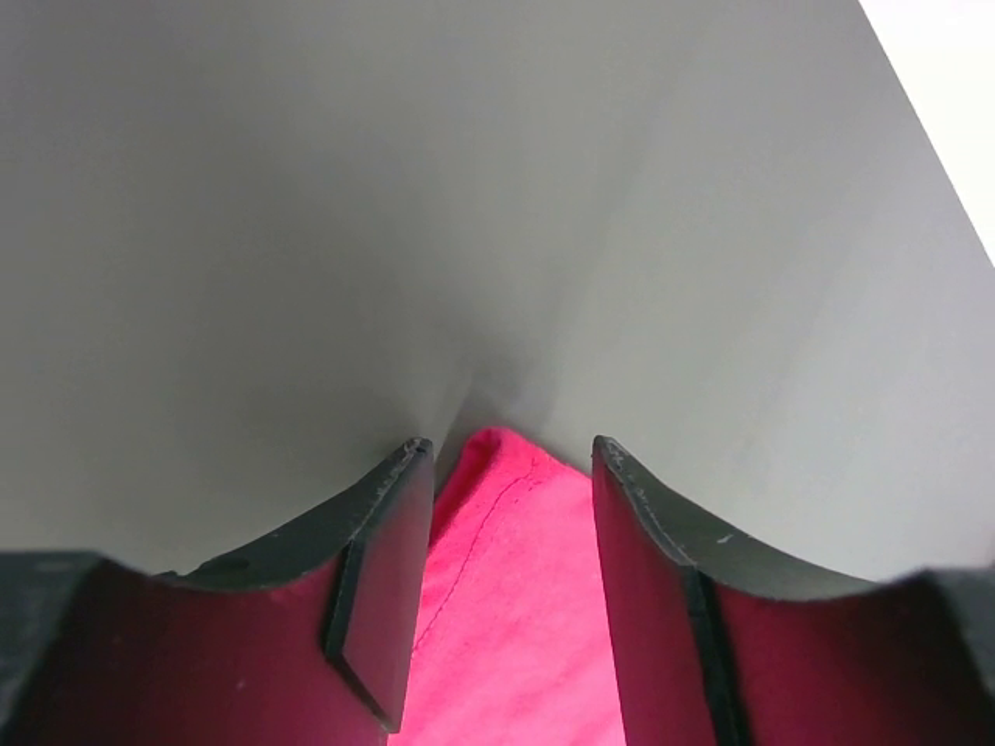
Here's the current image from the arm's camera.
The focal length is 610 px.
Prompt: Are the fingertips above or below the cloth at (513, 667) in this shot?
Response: above

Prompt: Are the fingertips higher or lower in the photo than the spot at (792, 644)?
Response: higher

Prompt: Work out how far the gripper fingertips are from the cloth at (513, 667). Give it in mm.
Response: 85

